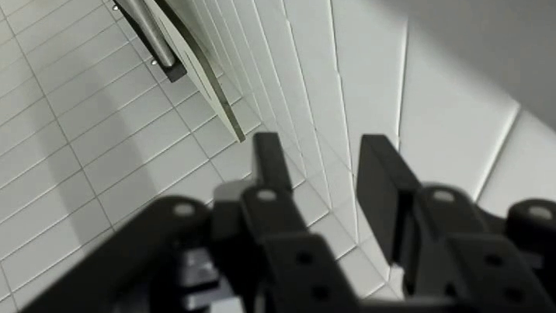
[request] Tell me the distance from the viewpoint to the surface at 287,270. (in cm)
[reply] 9.6 cm
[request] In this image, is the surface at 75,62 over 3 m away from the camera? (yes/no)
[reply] no
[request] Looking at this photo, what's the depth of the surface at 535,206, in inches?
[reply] 5.2 in
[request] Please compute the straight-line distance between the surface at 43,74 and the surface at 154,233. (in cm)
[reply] 135.3 cm
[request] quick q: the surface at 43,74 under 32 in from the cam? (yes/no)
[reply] no
